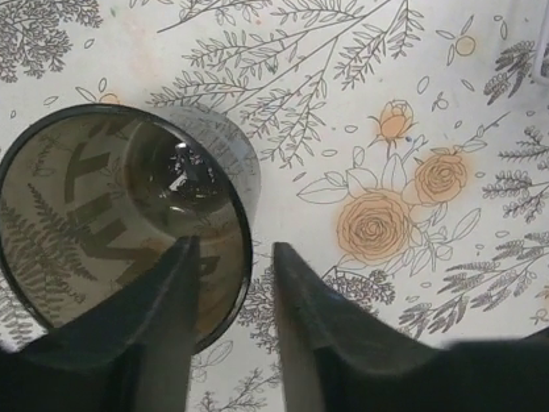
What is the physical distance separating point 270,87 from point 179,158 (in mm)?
55

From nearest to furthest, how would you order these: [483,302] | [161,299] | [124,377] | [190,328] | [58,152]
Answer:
[124,377]
[161,299]
[190,328]
[58,152]
[483,302]

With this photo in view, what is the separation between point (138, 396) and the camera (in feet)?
0.208

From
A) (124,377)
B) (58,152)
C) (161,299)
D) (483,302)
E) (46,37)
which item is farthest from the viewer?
(483,302)

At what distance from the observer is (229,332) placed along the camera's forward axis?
28.7 cm

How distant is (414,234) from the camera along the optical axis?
0.277 metres

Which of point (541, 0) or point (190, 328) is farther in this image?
point (541, 0)

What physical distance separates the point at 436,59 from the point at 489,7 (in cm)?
3.2

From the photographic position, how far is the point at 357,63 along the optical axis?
0.799 ft

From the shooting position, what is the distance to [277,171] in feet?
0.847

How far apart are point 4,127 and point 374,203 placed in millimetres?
187

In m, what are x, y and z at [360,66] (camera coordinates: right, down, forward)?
(0.040, -0.066, 0.244)

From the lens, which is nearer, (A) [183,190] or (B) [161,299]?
(B) [161,299]

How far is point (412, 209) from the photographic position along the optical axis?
27.2 centimetres

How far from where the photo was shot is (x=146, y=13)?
0.744 ft

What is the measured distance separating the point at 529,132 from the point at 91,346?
25.1 cm

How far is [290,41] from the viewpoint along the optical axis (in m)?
0.237

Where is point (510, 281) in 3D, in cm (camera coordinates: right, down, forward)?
(12.9, 4.1, 29.2)

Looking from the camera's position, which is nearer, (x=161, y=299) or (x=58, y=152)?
(x=161, y=299)

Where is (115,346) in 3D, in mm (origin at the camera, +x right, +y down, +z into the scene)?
(-23, 20, 73)

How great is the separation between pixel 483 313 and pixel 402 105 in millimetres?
130

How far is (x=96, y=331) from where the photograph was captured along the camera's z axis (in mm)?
80

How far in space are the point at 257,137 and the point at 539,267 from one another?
0.171m
